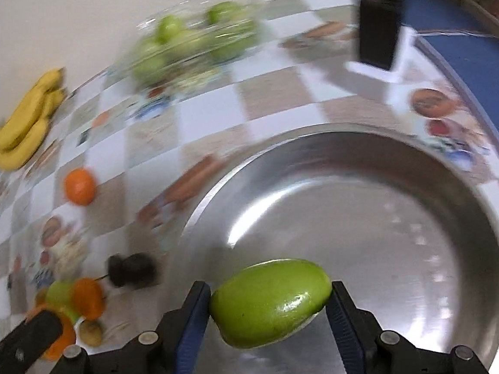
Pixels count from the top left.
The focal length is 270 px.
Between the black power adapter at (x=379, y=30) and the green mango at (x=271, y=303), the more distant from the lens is the black power adapter.
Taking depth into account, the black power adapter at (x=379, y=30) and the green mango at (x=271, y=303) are 0.206 m apart.
